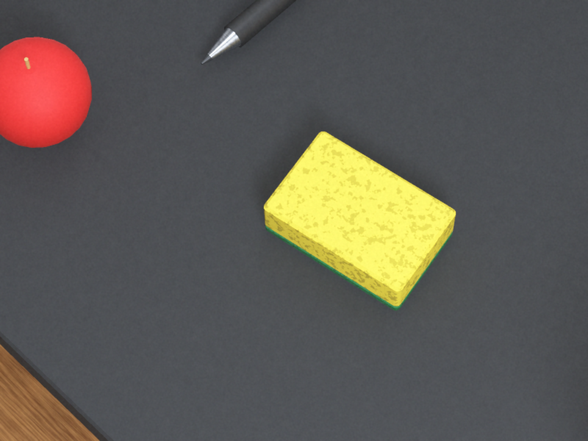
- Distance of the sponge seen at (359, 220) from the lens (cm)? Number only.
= 110.1
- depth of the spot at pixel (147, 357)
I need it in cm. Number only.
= 110.1
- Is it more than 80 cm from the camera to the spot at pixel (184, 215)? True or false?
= True.
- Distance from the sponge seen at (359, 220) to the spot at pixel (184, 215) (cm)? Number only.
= 11.7
